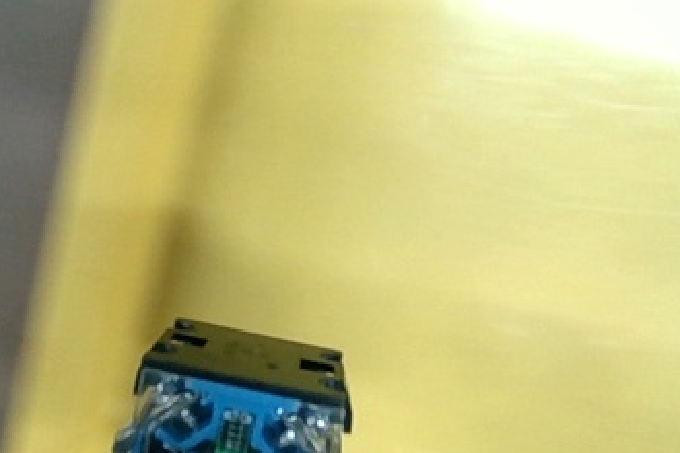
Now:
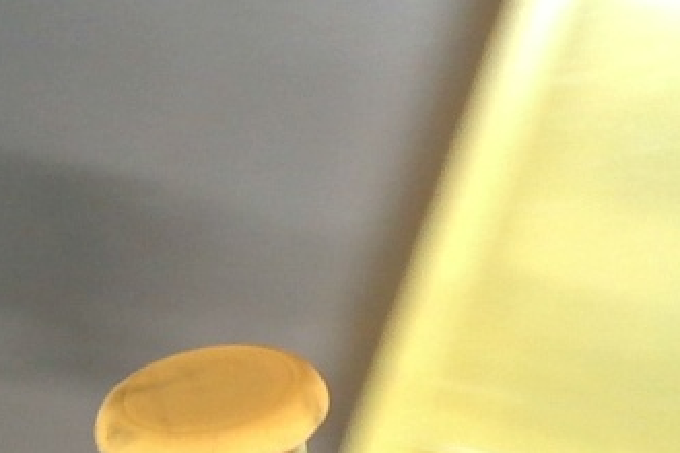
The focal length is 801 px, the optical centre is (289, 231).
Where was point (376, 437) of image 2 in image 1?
out of view
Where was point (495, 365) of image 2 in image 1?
hidden
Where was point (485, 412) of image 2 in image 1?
out of view
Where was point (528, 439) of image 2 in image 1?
out of view
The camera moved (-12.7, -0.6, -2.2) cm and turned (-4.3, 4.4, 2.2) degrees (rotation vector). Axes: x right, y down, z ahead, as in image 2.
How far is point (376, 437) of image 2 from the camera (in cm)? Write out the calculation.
Match in image 1: out of view, so can't triangulate
Estimated depth ~ 26.8 cm
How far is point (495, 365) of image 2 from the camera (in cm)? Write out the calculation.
Match in image 1: hidden, so can't triangulate
Estimated depth ~ 28.7 cm
